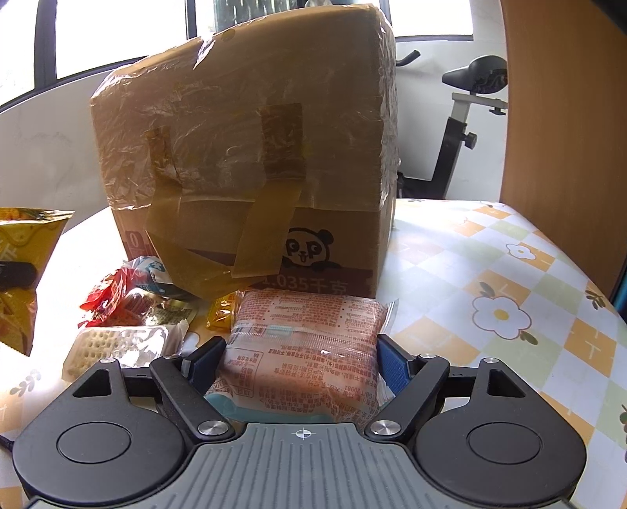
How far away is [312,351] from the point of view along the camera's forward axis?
0.392ft

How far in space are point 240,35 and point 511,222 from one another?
424 millimetres

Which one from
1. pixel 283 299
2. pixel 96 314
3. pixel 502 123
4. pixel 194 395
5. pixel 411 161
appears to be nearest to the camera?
pixel 194 395

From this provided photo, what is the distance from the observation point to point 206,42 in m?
0.146

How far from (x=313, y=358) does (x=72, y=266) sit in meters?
0.423

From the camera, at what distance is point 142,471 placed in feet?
0.129

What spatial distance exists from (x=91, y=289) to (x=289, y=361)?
27.2cm

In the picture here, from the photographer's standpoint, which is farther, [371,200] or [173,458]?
[371,200]

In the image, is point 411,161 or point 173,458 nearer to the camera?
point 173,458

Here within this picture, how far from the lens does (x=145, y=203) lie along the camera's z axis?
0.243 m

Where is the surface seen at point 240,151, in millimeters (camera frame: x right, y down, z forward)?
(-43, -83, 186)

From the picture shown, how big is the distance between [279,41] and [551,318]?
0.296m

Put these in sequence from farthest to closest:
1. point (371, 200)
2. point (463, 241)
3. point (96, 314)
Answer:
point (463, 241) → point (96, 314) → point (371, 200)

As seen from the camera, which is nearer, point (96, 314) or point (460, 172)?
point (96, 314)

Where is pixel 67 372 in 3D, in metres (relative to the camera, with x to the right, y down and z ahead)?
(-0.176, 0.074, 0.157)

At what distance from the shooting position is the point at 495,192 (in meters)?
0.936

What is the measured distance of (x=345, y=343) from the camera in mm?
123

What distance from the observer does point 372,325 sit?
133mm

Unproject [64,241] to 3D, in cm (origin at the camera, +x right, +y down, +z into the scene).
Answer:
(-48.6, -6.5, 44.7)

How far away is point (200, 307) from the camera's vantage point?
24.4 cm

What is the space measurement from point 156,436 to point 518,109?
622 millimetres

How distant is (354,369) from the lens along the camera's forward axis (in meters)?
0.112

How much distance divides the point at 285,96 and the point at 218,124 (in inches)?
2.08
